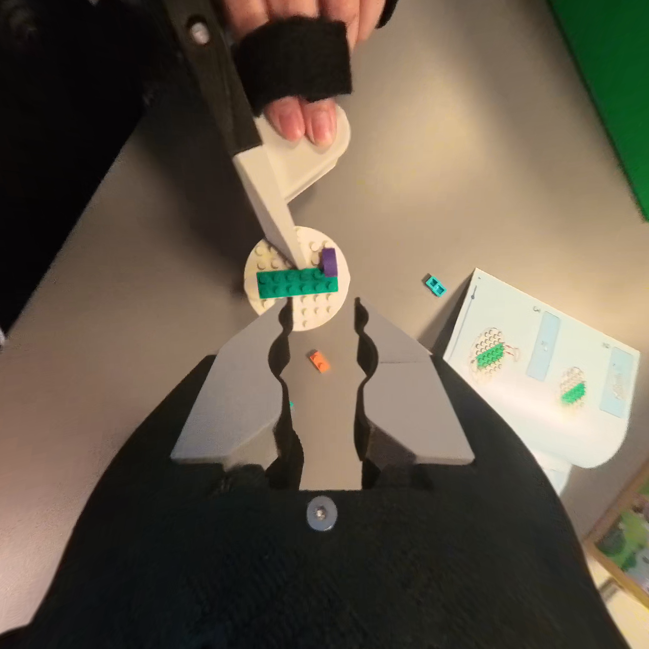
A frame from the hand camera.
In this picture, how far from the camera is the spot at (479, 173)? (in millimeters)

Approximately 200 millimeters.

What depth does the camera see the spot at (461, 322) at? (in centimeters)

Roughly 20.8 centimeters from the viewpoint.

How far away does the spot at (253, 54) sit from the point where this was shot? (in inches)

Estimated at 4.1 inches.

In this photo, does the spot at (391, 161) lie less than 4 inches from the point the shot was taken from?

no

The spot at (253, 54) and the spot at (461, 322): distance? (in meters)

Roughly 0.196 meters in a straight line.

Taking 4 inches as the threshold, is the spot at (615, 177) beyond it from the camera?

yes

